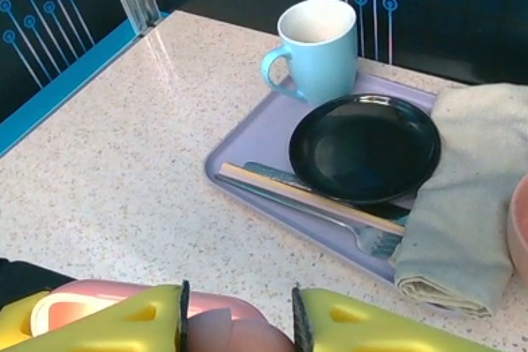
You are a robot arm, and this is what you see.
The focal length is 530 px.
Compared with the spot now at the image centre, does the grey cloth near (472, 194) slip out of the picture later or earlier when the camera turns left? earlier
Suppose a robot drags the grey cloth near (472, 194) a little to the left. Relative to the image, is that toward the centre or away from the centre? toward the centre
